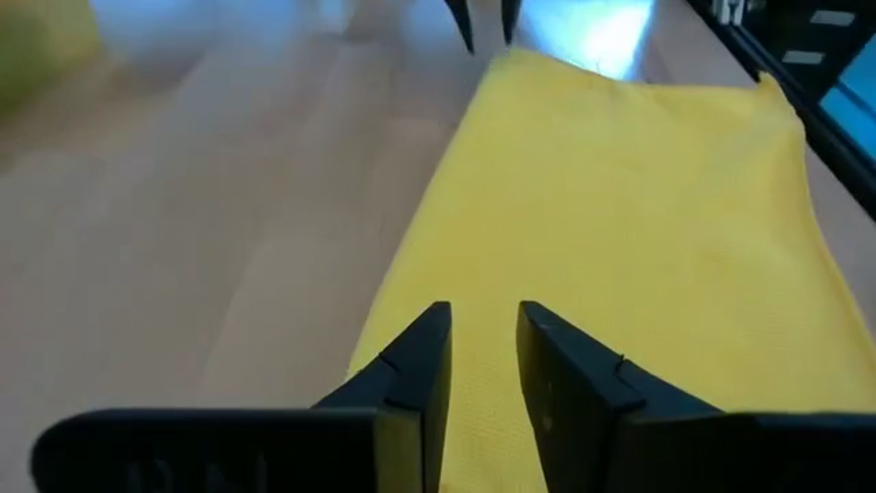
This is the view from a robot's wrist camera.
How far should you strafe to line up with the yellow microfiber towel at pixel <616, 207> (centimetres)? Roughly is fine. right 8 centimetres
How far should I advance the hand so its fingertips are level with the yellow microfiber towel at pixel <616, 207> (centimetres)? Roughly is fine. 13 centimetres
